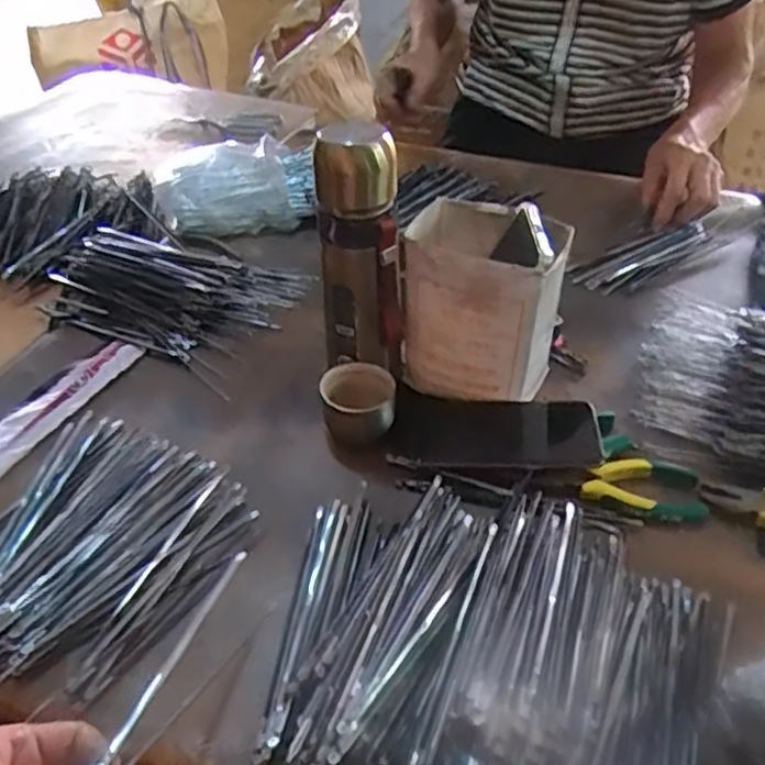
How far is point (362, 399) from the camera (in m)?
0.616
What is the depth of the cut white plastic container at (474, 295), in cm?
63.7
